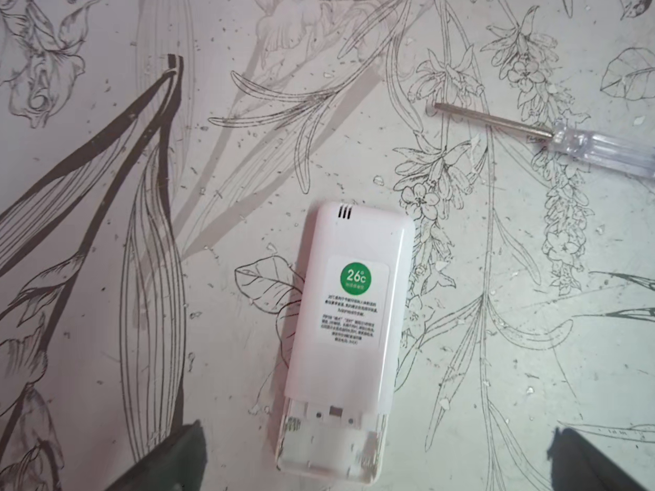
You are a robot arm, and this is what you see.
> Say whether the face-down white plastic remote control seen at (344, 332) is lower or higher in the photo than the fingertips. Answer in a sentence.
In the photo, the face-down white plastic remote control seen at (344, 332) appears higher than the fingertips.
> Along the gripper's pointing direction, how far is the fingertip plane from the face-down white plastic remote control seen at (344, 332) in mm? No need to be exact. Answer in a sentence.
The approach depth from the fingertips to the face-down white plastic remote control seen at (344, 332) is about 80 mm.
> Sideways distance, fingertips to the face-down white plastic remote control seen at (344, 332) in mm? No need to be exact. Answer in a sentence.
The lateral shift required before the jaws line up with the face-down white plastic remote control seen at (344, 332) is 14 mm left.
